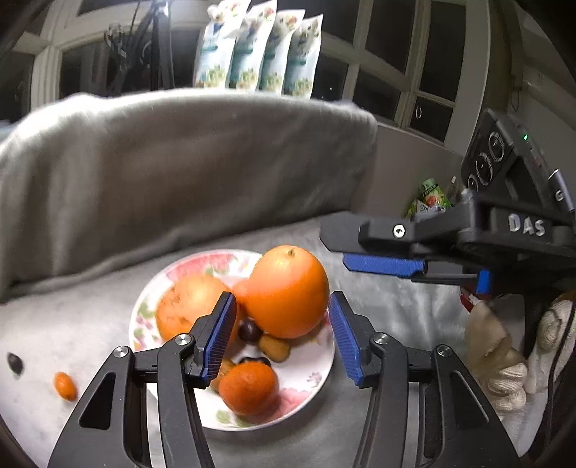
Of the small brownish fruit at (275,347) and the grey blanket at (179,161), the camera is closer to the small brownish fruit.
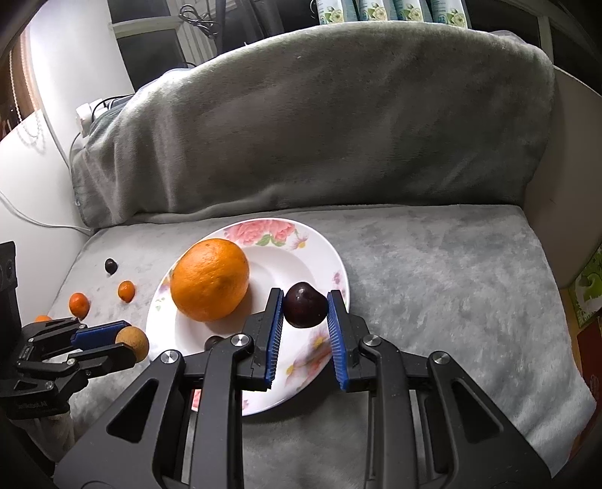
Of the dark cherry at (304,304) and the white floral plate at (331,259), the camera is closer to the dark cherry.
